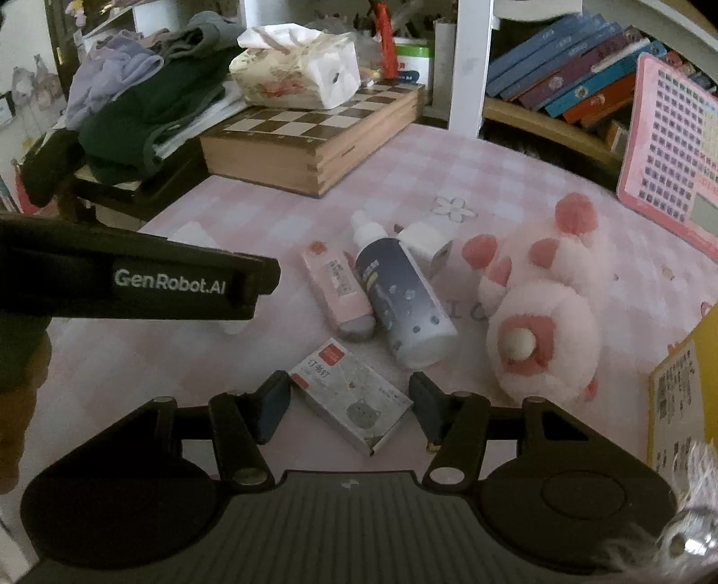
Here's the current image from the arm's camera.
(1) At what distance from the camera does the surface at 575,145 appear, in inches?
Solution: 13.2 inches
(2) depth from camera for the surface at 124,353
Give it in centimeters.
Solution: 18.2 centimeters
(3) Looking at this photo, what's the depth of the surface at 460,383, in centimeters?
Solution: 16.8 centimeters
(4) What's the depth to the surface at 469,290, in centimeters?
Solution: 21.1 centimeters
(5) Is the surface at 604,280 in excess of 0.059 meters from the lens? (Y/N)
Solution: Y
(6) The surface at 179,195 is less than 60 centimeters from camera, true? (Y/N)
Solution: Y
